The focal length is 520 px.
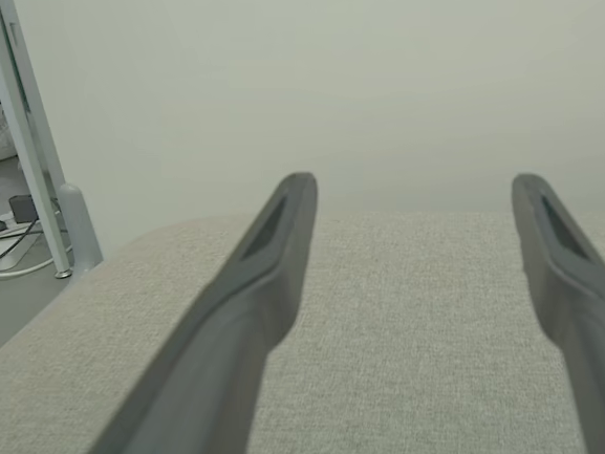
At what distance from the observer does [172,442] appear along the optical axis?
0.213 ft

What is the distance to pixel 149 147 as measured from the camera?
89.0cm

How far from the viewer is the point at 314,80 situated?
739mm

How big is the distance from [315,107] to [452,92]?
0.673 ft

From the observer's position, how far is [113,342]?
0.39 meters

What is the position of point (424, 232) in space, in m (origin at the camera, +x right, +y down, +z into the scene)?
(0.106, 0.006, 0.446)

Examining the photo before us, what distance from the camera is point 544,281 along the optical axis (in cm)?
7.8

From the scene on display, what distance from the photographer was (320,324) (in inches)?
13.86

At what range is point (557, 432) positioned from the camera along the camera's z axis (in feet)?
0.80

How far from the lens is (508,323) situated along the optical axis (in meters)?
0.31

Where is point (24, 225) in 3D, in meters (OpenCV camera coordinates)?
(-0.650, -0.012, 1.418)

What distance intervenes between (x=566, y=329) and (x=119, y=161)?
0.92m

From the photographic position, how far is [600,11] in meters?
0.56

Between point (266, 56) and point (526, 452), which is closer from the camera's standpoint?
point (526, 452)

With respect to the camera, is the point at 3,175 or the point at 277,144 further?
the point at 3,175

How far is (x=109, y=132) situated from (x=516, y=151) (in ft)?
2.11

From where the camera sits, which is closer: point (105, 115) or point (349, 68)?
point (349, 68)

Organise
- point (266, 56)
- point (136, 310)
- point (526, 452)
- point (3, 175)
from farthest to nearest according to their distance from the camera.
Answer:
point (3, 175), point (266, 56), point (136, 310), point (526, 452)

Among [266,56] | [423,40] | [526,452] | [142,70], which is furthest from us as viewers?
[142,70]

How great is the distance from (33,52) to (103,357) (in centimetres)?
67.2

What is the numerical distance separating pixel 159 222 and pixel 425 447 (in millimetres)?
774

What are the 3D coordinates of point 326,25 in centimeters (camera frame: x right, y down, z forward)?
(3.0, -27.7, 69.1)

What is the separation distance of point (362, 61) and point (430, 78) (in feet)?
0.33
